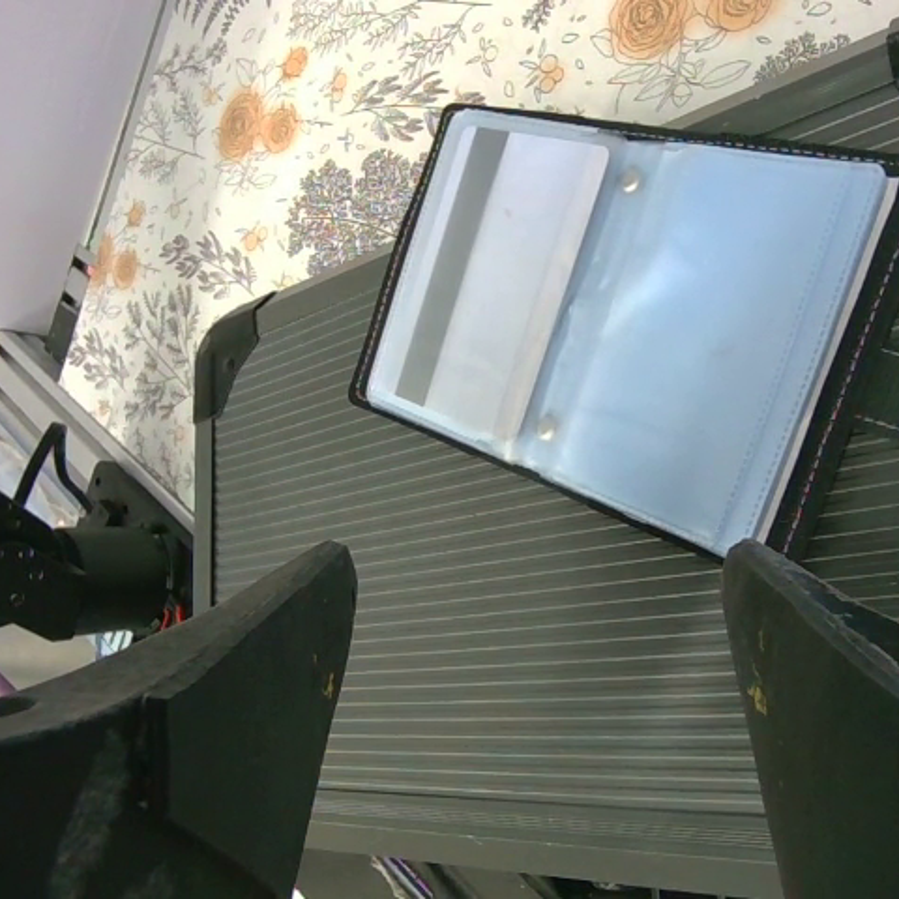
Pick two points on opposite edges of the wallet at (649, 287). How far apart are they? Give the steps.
True span ≈ 10.3 cm
Opposite edges: (622, 518), (668, 131)
Apparent span = √((668 − 622)² + (518 − 131)²) = 390 px
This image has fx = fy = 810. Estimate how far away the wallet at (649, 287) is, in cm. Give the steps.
Distance = focal length × true span / apparent span = 810 × 10.3 / 390 = 21.4 cm
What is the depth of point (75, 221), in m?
0.66
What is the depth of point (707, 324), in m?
0.20
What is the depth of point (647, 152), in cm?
21.5
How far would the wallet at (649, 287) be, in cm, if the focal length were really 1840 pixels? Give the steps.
Distance = focal length × true span / apparent span = 1840 × 10.3 / 390 = 48.6 cm
